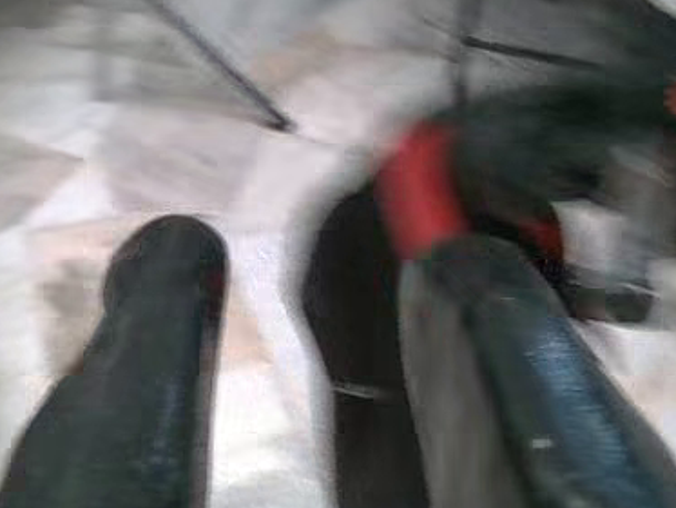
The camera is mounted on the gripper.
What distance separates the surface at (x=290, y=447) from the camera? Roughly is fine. approx. 919 millimeters
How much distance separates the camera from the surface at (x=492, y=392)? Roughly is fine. approx. 72 millimeters
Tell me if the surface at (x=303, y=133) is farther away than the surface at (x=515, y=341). yes
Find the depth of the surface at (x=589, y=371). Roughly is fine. approx. 72 millimeters
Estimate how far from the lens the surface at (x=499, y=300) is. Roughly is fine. approx. 82 millimeters
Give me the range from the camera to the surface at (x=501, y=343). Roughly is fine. approx. 75 millimeters
